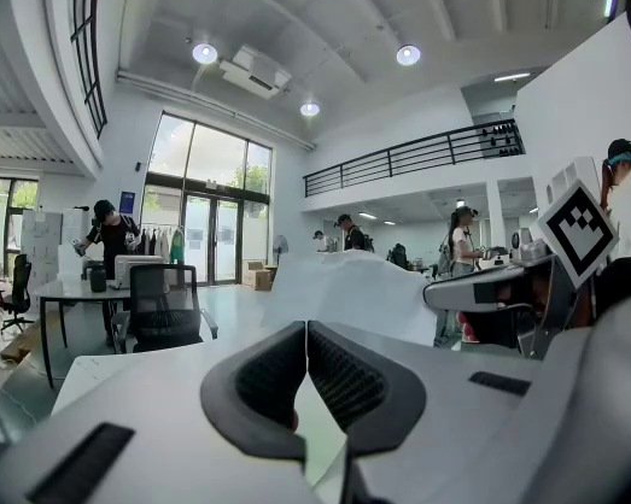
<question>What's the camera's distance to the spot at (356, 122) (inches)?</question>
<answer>Roughly 194.9 in from the viewpoint.</answer>
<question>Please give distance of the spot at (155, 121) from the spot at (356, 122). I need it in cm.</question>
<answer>It's about 578.3 cm.</answer>
